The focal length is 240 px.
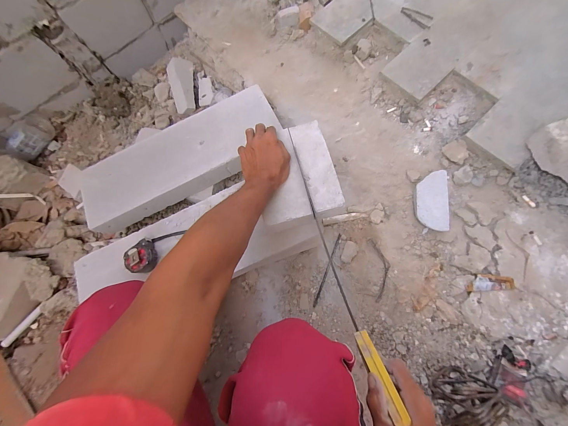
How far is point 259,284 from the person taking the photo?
659 millimetres

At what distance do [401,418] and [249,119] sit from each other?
67.0cm

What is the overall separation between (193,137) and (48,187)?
0.580m

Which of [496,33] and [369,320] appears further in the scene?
[496,33]

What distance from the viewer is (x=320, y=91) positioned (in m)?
0.770

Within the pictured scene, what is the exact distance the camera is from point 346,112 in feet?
2.440

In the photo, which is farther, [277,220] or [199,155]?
[199,155]

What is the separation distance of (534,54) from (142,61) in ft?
4.350

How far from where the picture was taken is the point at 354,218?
2.207 feet

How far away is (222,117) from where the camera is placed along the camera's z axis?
680mm

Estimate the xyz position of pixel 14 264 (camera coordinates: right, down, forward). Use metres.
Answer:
(-0.776, 0.149, 0.704)

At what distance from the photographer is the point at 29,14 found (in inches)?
27.81

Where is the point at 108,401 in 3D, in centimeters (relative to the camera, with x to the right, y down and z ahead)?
(-10.5, 11.3, 14.7)

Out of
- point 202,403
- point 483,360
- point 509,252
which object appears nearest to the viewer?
point 202,403

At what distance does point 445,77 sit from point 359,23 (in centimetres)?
30.6

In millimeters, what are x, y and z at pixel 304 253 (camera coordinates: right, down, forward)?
(56, 111, 673)

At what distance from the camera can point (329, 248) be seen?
65.4 cm

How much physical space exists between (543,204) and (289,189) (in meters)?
0.653

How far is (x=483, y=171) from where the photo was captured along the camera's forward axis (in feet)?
2.110

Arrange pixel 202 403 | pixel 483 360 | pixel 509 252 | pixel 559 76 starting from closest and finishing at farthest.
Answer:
pixel 202 403, pixel 483 360, pixel 509 252, pixel 559 76

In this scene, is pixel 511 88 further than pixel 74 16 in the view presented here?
No

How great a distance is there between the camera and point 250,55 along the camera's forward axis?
2.730 ft

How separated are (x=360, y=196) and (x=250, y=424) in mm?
577
